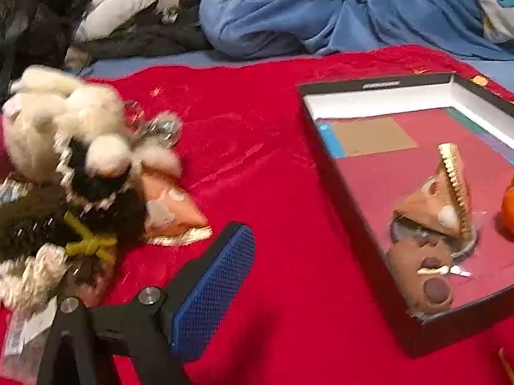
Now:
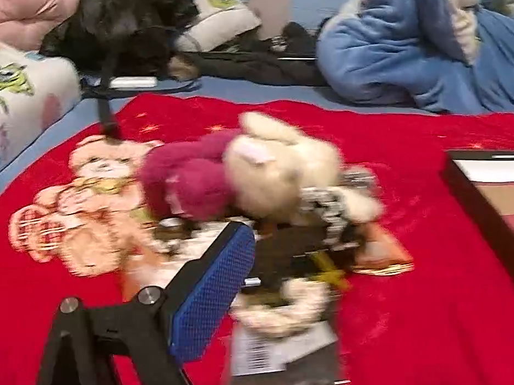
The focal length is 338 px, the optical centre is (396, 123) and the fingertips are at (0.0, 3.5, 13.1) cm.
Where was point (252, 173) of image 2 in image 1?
[10, 129]
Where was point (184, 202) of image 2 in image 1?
out of view
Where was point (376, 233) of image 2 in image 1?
[151, 188]
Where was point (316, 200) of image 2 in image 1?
[58, 150]
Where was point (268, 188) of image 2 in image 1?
[22, 143]
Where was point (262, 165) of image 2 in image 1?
[14, 118]
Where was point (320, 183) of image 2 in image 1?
[86, 133]
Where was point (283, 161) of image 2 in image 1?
[32, 110]
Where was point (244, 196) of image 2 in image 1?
[11, 157]
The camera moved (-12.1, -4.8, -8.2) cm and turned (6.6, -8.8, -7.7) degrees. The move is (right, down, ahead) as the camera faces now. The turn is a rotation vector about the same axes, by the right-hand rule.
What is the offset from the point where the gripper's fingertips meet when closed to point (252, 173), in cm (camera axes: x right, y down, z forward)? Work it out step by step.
Match in image 1: (10, 129)
Lens distortion: too large to triangulate
Depth by eye ≈ 21.6 cm
Right of the camera ≈ -9.9 cm
Down from the camera ≈ 3.4 cm
Offset = (right, down, depth) − fingertips = (-9.9, 3.4, 21.6) − (0.0, 3.5, 13.1) = (-9.9, -0.1, 8.5) cm
Between the fingers? no
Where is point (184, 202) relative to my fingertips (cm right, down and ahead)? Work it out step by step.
Match in image 1: out of view, so can't triangulate
Depth by eye ≈ 18.3 cm
Right of the camera ≈ -13.7 cm
Down from the camera ≈ 5.1 cm
Offset = (right, down, depth) − fingertips = (-13.7, 5.1, 18.3) − (0.0, 3.5, 13.1) = (-13.7, 1.6, 5.2) cm
Between the fingers? no
